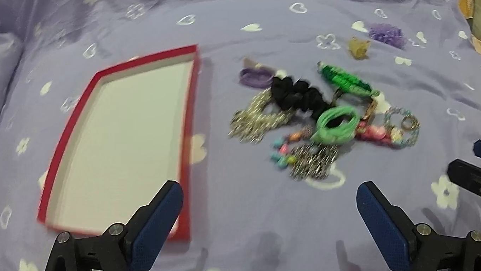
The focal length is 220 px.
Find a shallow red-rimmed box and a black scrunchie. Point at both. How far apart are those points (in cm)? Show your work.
Shallow red-rimmed box: at (125, 139), depth ≈ 23.5 cm
Black scrunchie: at (288, 94), depth ≈ 23.7 cm
Difference in the image plane ≈ 21.2 cm
Depth difference = 23.7 − 23.5 = 0.2 cm
Straight-line distance = √(difference in the image plane² + depth difference²) = √(21.2² + 0.2²) = 21.2 cm
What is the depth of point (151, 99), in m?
0.281
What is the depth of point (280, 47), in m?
0.346
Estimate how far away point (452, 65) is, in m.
0.422
